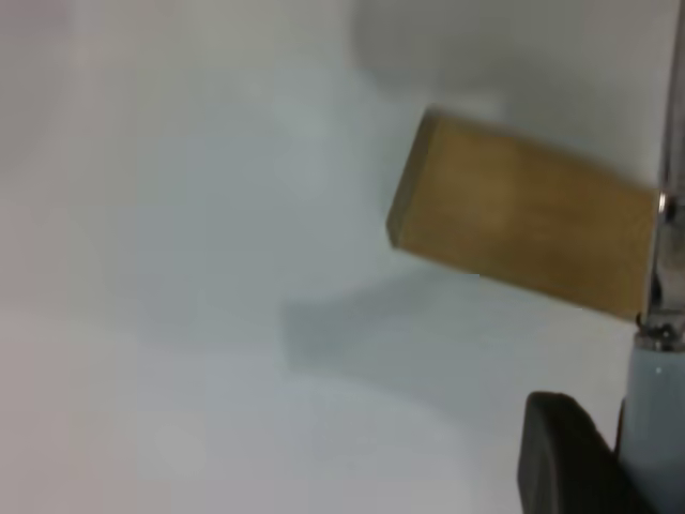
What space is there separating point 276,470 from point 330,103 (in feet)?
0.355

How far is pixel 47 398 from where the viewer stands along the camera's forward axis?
190mm

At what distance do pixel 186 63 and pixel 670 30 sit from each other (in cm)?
11.6

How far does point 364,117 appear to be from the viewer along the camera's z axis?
0.538 ft

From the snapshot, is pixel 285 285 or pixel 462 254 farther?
pixel 285 285

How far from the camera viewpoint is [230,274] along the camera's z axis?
0.583 ft

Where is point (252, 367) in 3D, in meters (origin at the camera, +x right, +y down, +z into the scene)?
(-0.024, 0.030, 0.186)

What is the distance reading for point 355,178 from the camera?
169 mm

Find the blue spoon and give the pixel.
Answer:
[652,412]

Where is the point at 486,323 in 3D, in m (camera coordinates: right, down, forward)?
(0.041, 0.017, 0.181)

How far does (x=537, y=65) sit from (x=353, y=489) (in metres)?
0.130

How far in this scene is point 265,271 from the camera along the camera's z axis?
177mm

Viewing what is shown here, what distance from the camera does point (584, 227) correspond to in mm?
141

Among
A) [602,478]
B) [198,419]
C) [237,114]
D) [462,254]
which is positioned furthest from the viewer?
[198,419]

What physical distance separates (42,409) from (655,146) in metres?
0.182

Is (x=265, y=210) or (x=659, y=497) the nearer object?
(x=659, y=497)

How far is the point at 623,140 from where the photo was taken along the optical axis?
0.539 ft

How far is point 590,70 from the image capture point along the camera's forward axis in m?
0.159
